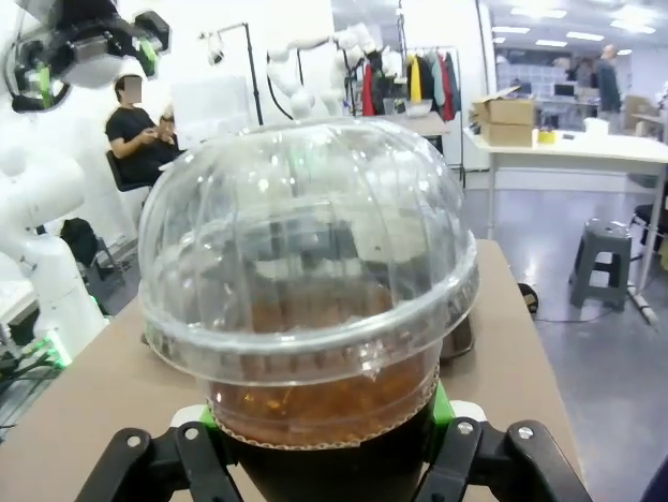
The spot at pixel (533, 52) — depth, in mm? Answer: 3974 millimeters
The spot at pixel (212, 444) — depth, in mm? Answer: 94 millimeters
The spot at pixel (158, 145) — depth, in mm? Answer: 2662 millimeters
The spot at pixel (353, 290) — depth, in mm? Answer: 81 millimeters
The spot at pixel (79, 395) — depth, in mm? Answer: 378 millimeters
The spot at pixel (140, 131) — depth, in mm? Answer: 2614 millimeters
